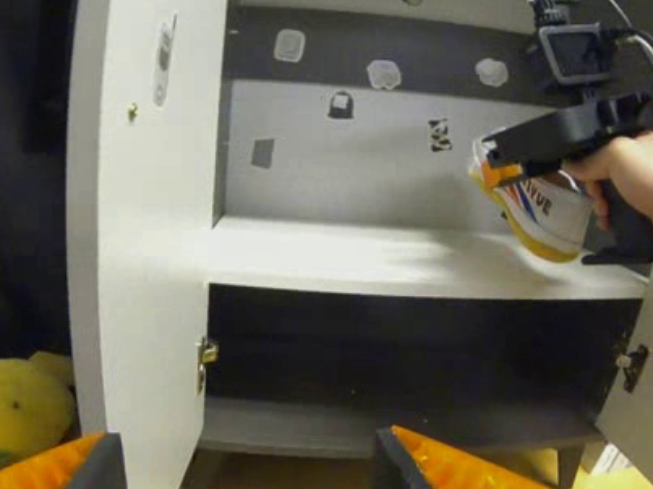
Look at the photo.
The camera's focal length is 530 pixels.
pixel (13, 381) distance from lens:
0.500 m.
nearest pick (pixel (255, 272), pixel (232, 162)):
Pixel (255, 272).
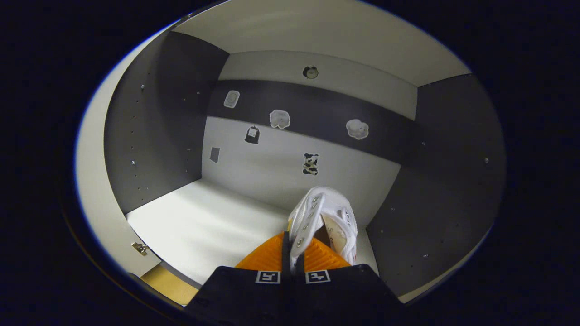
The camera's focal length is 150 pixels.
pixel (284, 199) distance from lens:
0.334 m.
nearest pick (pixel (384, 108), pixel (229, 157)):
Pixel (384, 108).
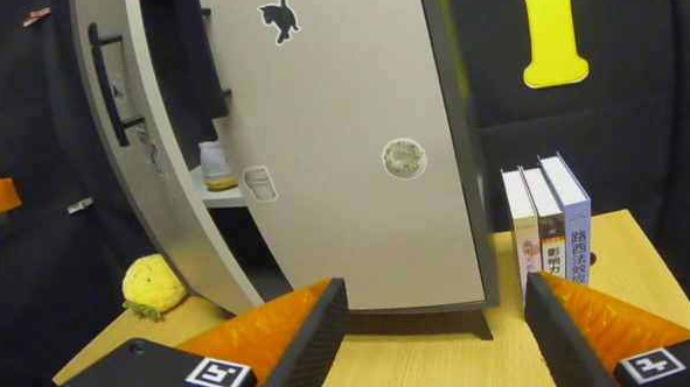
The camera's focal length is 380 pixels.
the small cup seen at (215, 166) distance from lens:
0.484 m.
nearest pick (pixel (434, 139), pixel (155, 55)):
Pixel (434, 139).
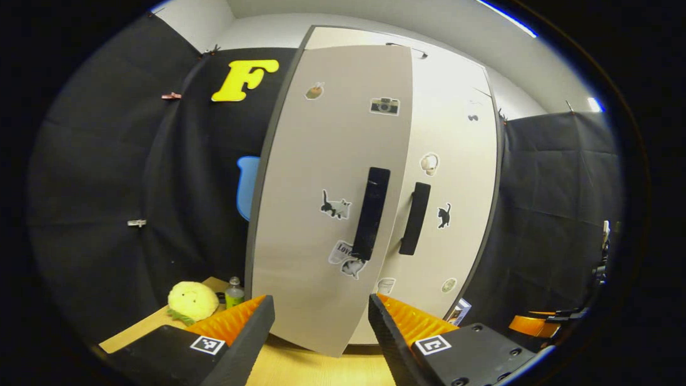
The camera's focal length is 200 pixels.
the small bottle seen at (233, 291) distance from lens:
0.487 m.
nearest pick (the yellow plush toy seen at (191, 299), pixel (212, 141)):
The yellow plush toy seen at (191, 299).
